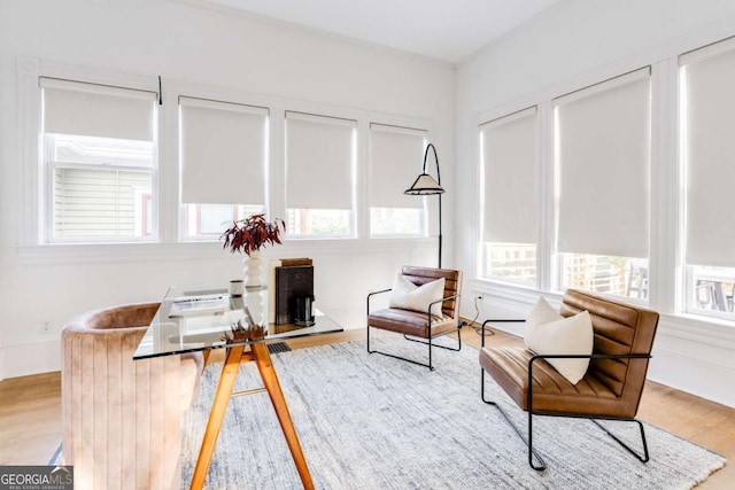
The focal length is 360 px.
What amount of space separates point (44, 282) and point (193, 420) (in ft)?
6.59

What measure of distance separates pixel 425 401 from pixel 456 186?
319 cm

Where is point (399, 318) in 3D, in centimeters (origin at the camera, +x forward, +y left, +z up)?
(325, -28, -66)

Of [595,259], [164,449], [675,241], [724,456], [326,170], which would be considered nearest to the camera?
[164,449]

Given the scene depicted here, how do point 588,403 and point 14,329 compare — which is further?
point 14,329

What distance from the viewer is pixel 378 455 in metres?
1.95

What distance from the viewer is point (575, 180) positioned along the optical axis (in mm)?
3463

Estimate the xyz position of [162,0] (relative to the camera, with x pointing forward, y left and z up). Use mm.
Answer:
(3414, 1933, 2307)

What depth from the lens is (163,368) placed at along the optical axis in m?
1.55

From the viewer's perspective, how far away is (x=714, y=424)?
2260 millimetres

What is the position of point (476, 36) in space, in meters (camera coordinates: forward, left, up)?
(4.21, -1.26, 2.43)

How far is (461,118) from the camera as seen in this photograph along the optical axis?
16.0 feet

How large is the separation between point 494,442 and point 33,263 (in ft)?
12.4

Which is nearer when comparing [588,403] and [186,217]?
[588,403]

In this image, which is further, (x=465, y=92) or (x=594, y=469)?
(x=465, y=92)

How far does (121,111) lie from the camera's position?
3.29m

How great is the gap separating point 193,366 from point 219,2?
352 centimetres

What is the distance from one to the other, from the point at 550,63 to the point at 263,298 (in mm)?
3637

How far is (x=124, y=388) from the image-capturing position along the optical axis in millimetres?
1504

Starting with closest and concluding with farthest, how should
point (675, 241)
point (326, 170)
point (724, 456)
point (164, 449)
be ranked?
point (164, 449) → point (724, 456) → point (675, 241) → point (326, 170)

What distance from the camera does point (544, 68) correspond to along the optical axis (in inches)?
148

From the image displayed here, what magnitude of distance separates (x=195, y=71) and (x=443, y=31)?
2.71 metres

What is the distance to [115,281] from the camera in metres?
3.32
